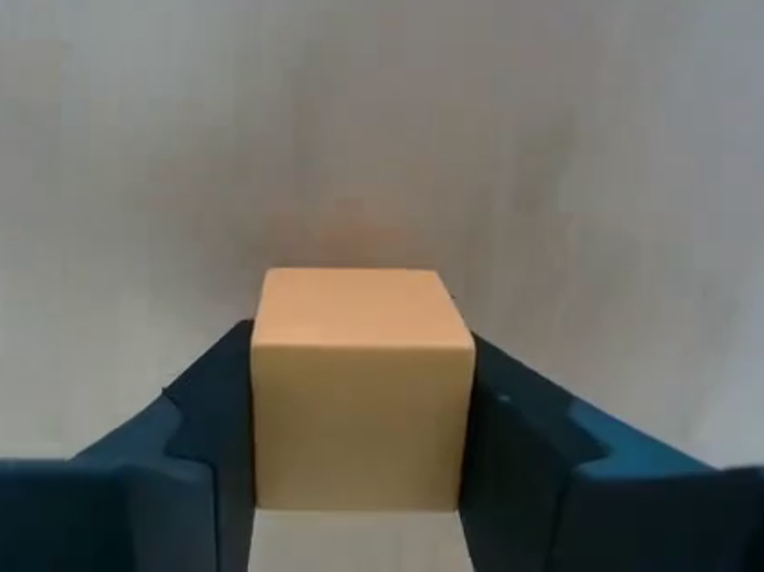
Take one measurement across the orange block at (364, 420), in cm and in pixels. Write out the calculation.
Actual span ≈ 4.1 cm
Edges: (364, 268), (364, 511)
Span in the image = 511 − 268 = 243 px
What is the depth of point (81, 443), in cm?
13.6
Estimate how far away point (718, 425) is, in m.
0.133
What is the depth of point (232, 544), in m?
0.077
